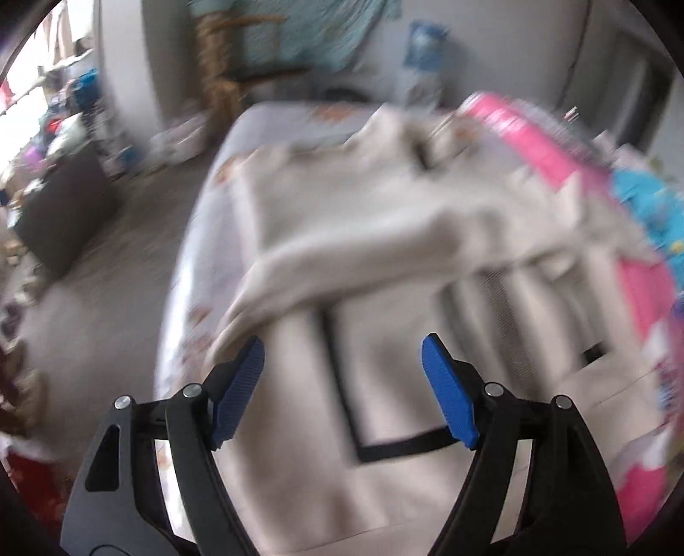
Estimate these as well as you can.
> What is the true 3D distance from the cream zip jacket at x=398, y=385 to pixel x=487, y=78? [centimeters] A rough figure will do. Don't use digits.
Two hundred thirty-three centimetres.
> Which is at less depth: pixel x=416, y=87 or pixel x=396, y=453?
Pixel x=396, y=453.
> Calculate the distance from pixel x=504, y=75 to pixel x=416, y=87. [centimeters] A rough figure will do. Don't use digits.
Ninety-two centimetres.
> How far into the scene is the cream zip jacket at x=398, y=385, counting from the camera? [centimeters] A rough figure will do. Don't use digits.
Sixteen centimetres.
